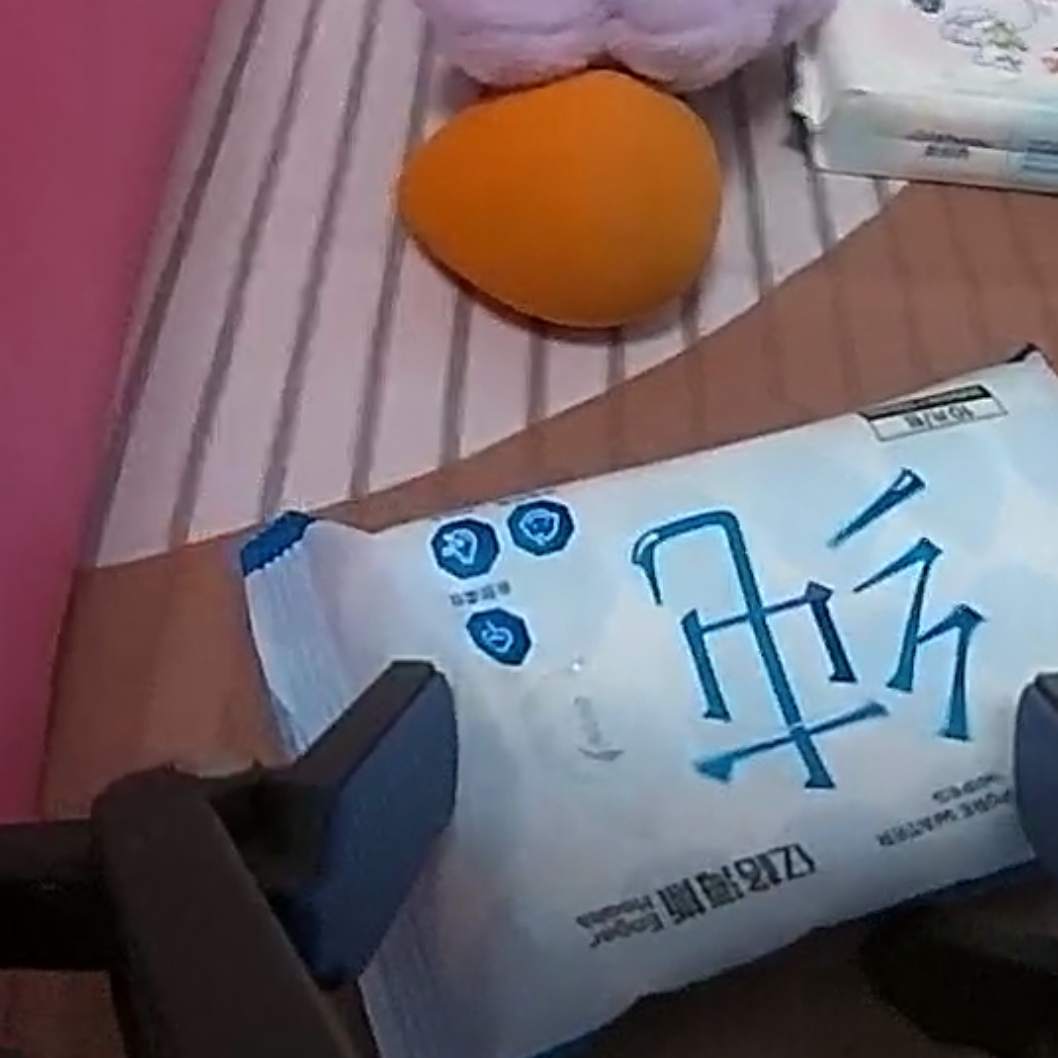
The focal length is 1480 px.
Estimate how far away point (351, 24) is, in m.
0.295
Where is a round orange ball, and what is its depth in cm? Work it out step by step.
Location: (570, 204)
Endpoints: (424, 247), (716, 168)
Apparent span = sqrt((716 - 424)^2 + (247 - 168)^2) = 302 px
Actual span ≈ 4.8 cm
Distance from the camera = focal length * actual span / apparent span = 1480 * 4.8 / 302 = 23.5 cm
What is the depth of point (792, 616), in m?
0.168
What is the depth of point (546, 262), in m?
0.223
